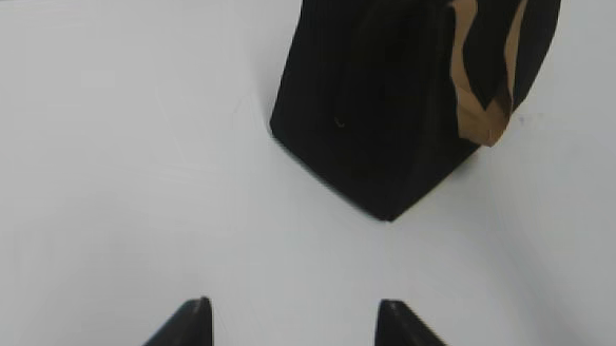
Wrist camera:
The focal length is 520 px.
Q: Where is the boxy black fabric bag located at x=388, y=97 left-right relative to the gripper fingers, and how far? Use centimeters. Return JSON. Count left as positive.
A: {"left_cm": -6.4}
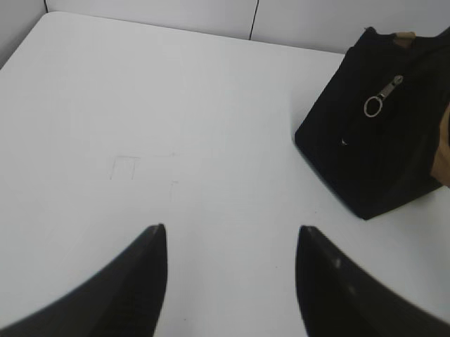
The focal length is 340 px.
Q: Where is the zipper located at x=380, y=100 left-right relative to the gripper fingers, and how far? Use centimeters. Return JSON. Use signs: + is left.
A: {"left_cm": -14.4}
